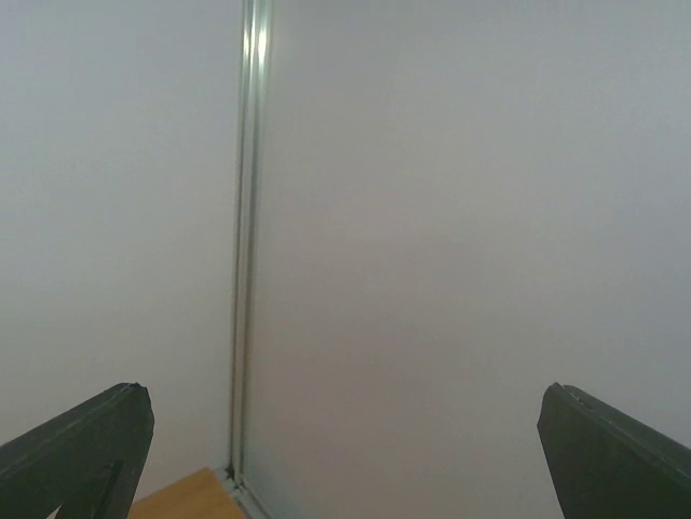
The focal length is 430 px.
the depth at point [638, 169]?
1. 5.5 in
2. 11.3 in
2

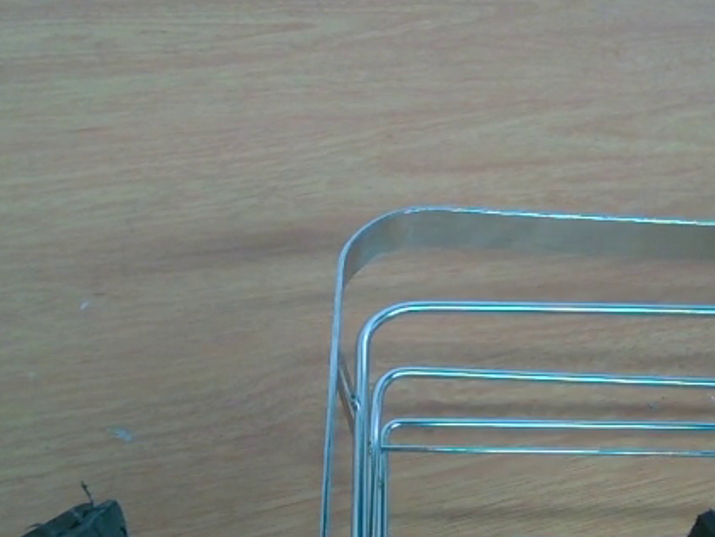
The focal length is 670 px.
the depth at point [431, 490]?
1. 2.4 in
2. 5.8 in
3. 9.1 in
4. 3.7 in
3

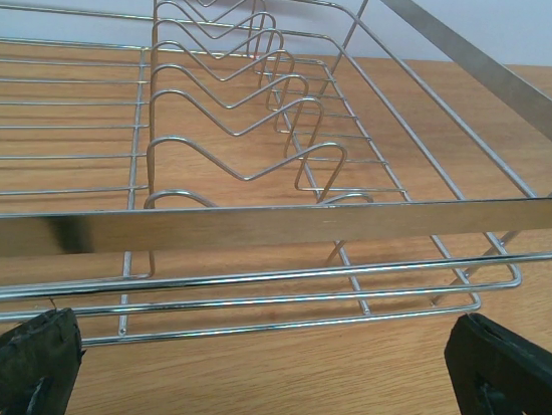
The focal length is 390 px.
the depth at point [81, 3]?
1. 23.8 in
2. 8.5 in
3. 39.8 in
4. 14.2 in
4

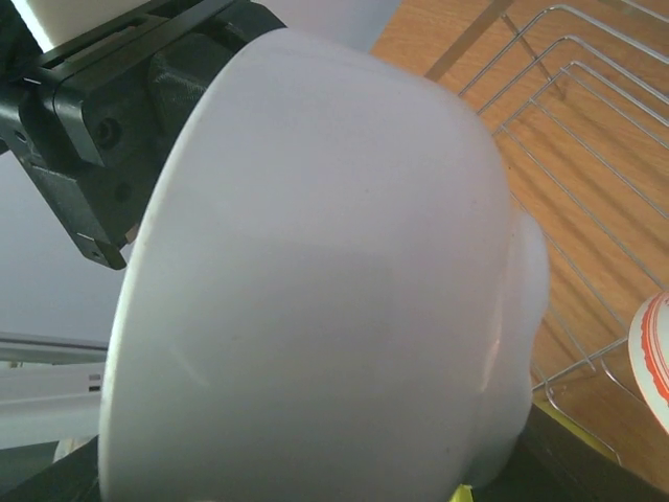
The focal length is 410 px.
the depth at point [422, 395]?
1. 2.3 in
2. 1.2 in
1

